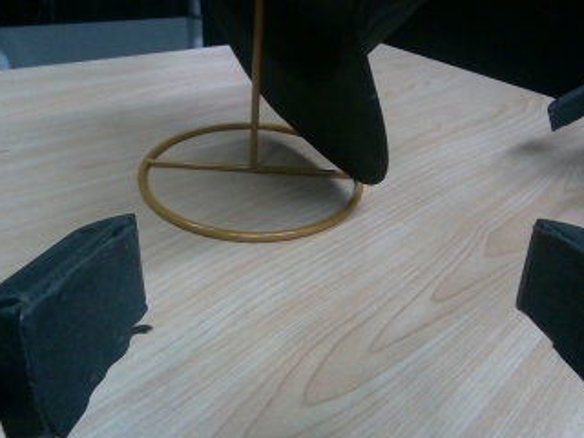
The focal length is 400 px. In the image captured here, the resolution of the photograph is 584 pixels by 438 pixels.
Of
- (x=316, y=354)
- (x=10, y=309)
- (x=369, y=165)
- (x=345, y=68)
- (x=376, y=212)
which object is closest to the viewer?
(x=10, y=309)

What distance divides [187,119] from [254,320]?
0.778 ft

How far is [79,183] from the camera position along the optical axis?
0.262 m

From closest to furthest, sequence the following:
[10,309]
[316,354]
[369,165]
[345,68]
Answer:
1. [10,309]
2. [316,354]
3. [345,68]
4. [369,165]

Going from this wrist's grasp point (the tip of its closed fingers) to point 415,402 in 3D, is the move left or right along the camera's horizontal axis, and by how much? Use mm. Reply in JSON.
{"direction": "right", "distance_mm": 37}

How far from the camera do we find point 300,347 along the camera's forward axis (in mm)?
171

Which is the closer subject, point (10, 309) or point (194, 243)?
point (10, 309)

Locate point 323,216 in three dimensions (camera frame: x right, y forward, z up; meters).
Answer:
(0.020, 0.251, 0.002)

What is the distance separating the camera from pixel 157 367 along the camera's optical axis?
0.520 feet

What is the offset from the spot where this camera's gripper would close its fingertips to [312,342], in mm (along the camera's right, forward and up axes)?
(-2, 61, -48)

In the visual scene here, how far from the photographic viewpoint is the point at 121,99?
383 millimetres

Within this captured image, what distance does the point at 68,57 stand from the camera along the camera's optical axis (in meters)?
1.515

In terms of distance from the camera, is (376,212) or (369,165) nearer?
(369,165)

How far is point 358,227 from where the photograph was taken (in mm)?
245

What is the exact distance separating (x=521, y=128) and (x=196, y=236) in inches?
13.95

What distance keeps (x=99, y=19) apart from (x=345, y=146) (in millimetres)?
1973

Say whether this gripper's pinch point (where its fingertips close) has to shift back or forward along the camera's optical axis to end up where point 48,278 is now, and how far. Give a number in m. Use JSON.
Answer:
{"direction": "back", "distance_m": 0.048}

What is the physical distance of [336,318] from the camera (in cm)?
18.5

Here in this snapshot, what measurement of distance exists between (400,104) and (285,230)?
0.269 meters

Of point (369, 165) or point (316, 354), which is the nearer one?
point (316, 354)

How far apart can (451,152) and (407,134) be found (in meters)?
0.045

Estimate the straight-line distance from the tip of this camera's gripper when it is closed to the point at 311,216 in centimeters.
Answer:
13.8

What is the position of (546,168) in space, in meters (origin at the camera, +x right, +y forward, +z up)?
(0.216, 0.333, 0.043)

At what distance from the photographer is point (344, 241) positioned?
0.232 metres

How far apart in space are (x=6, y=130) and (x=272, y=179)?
222 millimetres

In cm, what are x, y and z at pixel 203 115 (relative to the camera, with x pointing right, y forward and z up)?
(-8.2, 36.6, 9.6)

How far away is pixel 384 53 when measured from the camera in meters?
0.605
